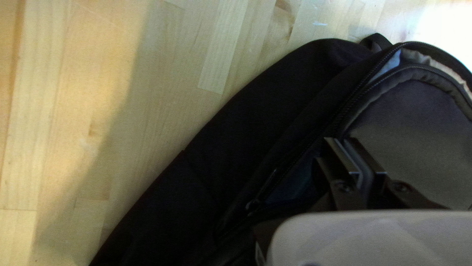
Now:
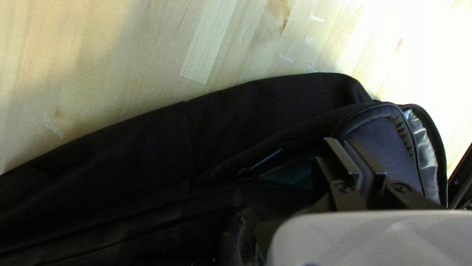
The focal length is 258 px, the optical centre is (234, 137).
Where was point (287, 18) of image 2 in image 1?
[292, 25]
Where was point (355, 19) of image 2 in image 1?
[357, 20]
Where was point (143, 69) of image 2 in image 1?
[165, 85]
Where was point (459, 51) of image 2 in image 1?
[463, 40]
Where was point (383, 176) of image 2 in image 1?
on the gripper
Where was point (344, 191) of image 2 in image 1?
on the gripper
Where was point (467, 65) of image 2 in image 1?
out of view
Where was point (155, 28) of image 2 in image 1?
[172, 46]
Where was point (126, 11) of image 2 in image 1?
[146, 34]
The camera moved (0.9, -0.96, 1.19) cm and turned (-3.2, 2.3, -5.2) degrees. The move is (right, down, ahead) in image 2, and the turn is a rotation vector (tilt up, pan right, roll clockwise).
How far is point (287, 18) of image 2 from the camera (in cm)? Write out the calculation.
In image 1: (292, 25)
Lens distortion: small
With the camera's turn undone = (292, 25) rotated by (3.2, -2.3, 5.2) degrees = (293, 14)
Disparity in x = 293 - 287 = 6 px, too small to triangulate
Depth ≈ 25.7 cm
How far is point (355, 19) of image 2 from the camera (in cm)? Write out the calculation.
In image 1: (357, 20)
Lens distortion: small
With the camera's turn undone = (357, 20) rotated by (3.2, -2.3, 5.2) degrees = (358, 16)
Disparity in x = 358 - 355 = 3 px, too small to triangulate
Depth ≈ 28.9 cm
